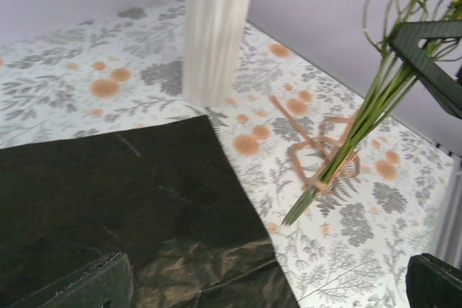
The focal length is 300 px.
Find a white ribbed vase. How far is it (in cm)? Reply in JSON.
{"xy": [215, 17], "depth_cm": 36.8}
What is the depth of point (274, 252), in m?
0.361
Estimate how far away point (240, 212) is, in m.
0.380
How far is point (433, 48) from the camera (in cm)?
19.0
